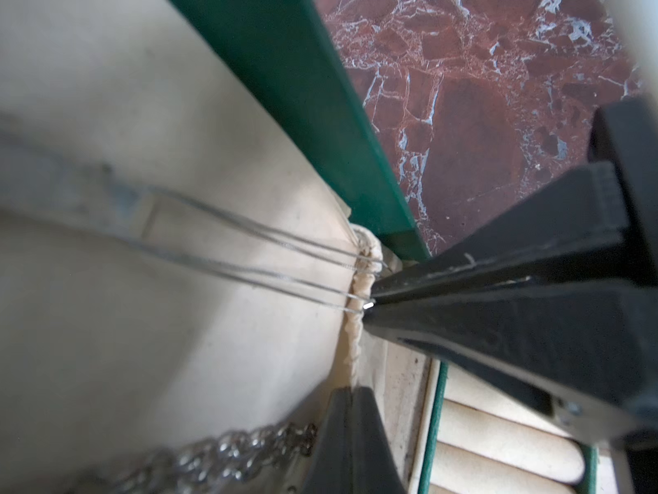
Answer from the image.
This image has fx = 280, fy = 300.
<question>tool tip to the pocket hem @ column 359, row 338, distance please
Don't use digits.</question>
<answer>two centimetres</answer>
